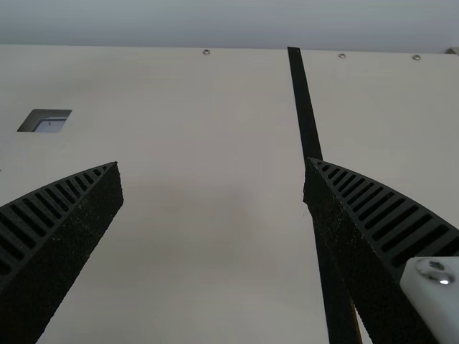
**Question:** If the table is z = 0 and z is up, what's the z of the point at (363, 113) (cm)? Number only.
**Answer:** 0.0

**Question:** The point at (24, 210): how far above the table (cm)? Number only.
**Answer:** 20.2

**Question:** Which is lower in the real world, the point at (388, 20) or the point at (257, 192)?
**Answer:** point at (257, 192)

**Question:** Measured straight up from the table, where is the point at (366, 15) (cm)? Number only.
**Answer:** 4.2

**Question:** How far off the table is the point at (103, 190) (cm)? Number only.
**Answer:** 18.5

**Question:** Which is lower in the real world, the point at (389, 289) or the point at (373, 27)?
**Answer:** point at (373, 27)

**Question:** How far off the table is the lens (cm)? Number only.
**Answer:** 27.3

